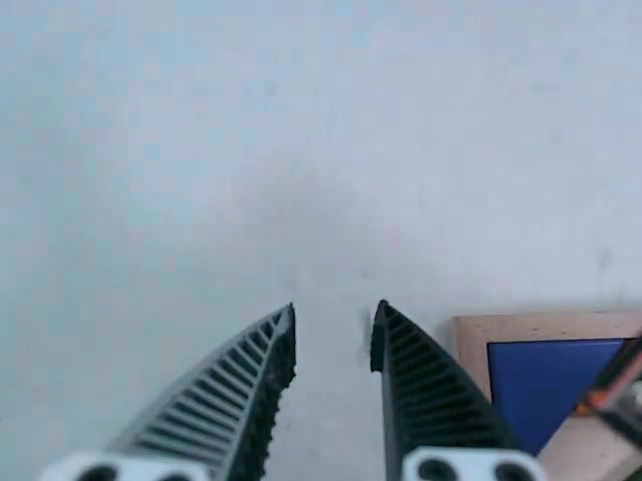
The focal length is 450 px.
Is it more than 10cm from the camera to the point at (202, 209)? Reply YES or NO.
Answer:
YES.
